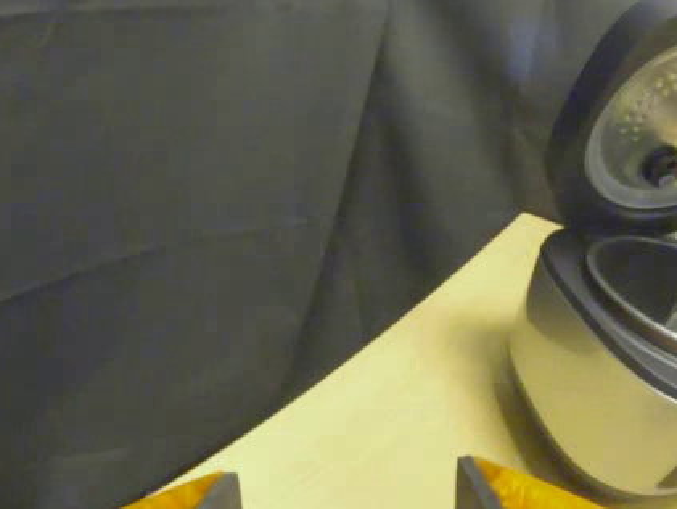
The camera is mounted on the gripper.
### Which is nearest the camera out of the rice cooker @ (x=603, y=409) and the pale wooden table @ (x=378, y=474)?
The rice cooker is in front.

### If you stretched a string from point (x=515, y=208) straight to the rice cooker @ (x=603, y=409), how long would it be in cm?
Best guess: 66.5 cm.

### Depth reading at point (x=238, y=24) in cm?
Looks like 68.1 cm.

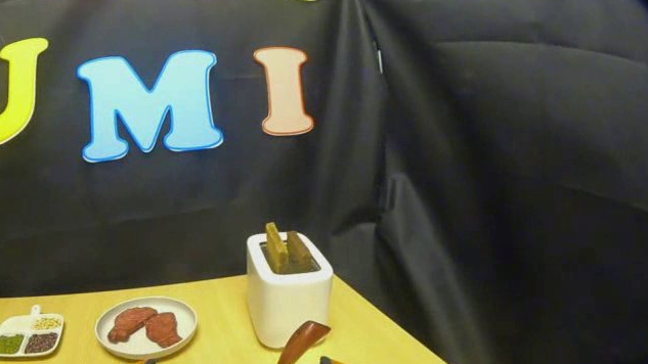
### Which is nearest the camera out of the divided seasoning dish @ (x=28, y=335) and point (x=278, y=167)?
The divided seasoning dish @ (x=28, y=335) is in front.

### If you stretched a string from the white box @ (x=288, y=289) straight to the divided seasoning dish @ (x=28, y=335), how long would it be in cm?
Best guess: 51.6 cm.

### Depth reading at point (x=338, y=256) in cm?
Looks like 102.4 cm.

